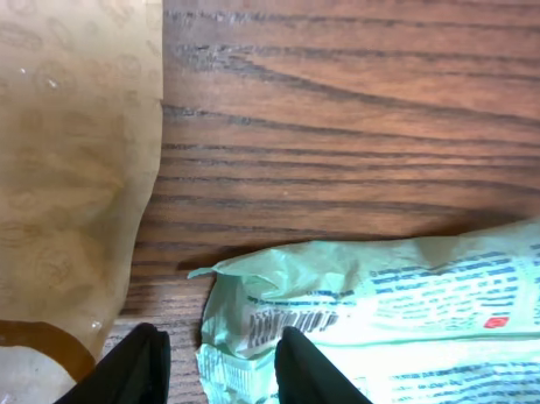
For alignment with the teal packet at pixel (446, 318), the direction of travel is right.
Looking down the gripper's axis, the fingertips are behind the teal packet at pixel (446, 318) by 0.01 metres.
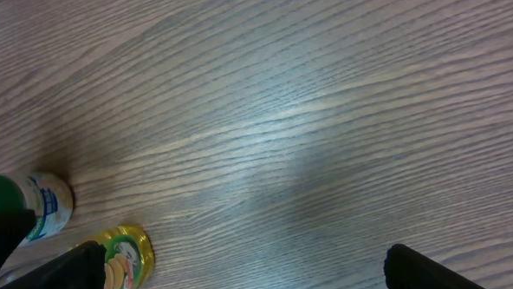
For alignment with the bottle at pixel (37, 191), the direction of travel is left.
Looking down the gripper's axis, the fingertips are behind the bottle at pixel (37, 191) by 0.14 metres.
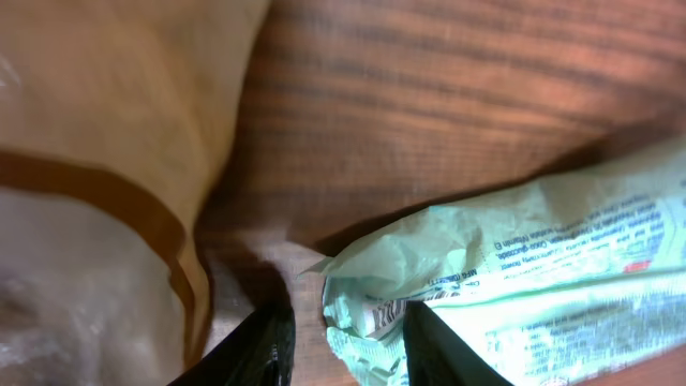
For alignment with the cream-and-brown bag at pixel (122, 69), the direction of travel is left.
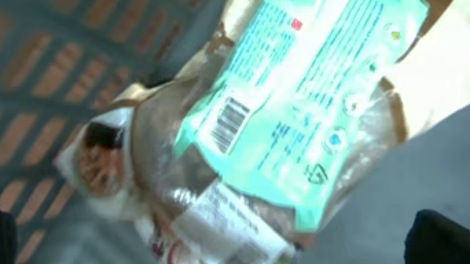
For alignment with the barcode label at pixel (234, 113), the direction of travel is right.
